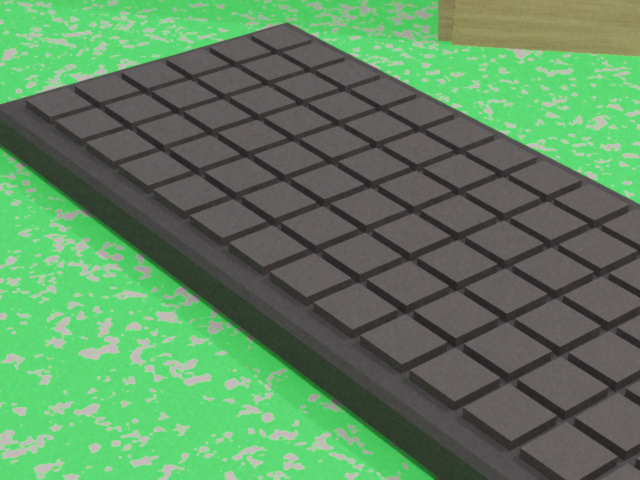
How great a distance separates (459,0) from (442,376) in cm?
24.7

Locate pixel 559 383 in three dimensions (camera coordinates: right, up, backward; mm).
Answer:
(60, -36, -359)

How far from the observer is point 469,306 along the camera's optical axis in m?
0.387

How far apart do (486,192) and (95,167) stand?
0.400 feet

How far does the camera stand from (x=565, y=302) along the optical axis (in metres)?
0.394

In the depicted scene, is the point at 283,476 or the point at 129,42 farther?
the point at 129,42

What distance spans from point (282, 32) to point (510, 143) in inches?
4.48

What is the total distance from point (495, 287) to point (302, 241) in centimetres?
5.8

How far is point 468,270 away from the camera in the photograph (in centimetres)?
40.2

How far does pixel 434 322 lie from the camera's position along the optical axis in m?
0.380

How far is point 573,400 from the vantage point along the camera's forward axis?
1.158 feet

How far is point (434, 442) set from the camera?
346mm

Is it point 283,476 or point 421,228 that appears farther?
point 421,228

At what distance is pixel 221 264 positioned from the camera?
0.406m

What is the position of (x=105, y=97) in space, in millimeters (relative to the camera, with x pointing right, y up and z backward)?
(-72, 48, -488)

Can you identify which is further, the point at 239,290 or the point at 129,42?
the point at 129,42

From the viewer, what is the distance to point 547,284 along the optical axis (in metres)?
0.398
